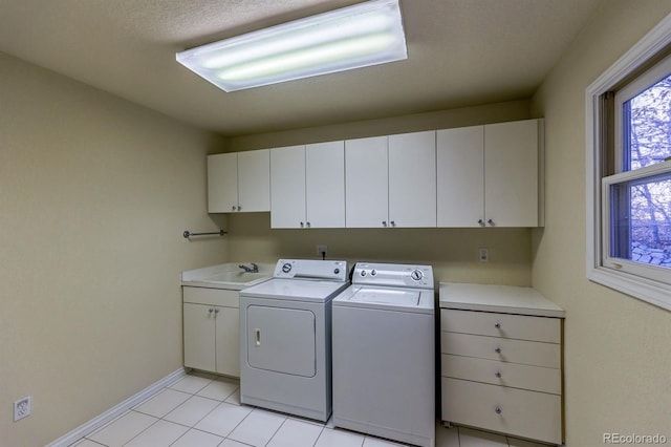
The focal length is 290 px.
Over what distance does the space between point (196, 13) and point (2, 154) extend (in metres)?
1.39

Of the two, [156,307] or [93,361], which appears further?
[156,307]

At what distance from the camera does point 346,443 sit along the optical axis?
1.89 m

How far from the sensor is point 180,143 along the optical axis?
2.78 m

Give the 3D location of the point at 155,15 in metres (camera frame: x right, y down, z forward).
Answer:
(-0.84, -0.97, 1.34)

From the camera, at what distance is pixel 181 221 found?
2.77 m

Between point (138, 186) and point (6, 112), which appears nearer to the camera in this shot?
point (6, 112)

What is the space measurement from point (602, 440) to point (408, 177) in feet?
5.97

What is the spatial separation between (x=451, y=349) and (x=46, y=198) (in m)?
2.81

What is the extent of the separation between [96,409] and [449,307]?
259cm

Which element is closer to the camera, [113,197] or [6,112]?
[6,112]

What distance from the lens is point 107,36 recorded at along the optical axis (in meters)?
1.49

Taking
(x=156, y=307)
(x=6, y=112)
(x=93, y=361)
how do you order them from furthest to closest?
(x=156, y=307) > (x=93, y=361) > (x=6, y=112)

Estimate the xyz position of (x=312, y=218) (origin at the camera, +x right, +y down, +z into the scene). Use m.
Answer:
(-0.21, -0.04, 2.63)

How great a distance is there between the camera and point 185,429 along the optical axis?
6.61 ft

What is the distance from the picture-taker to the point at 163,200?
8.48 ft

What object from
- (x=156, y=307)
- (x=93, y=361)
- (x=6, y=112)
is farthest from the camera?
(x=156, y=307)

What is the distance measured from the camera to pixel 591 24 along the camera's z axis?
4.57ft

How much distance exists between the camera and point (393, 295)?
2.17 metres

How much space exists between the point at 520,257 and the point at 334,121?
2045 millimetres

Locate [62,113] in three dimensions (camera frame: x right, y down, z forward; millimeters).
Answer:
(-1795, -720, 1884)

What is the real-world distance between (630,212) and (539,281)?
1036mm

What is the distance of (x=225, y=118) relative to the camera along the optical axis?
8.84 ft
